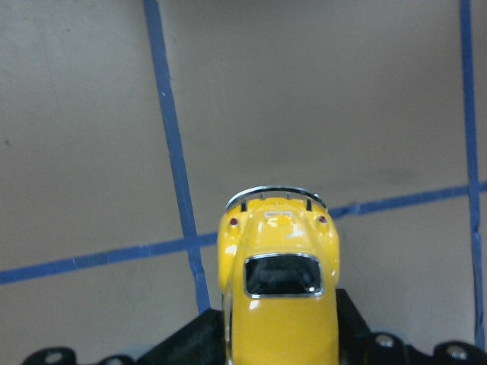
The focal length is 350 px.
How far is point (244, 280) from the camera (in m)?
0.13
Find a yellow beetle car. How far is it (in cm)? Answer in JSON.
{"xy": [279, 246], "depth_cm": 13.2}
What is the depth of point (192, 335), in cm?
11.6
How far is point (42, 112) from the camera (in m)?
0.24
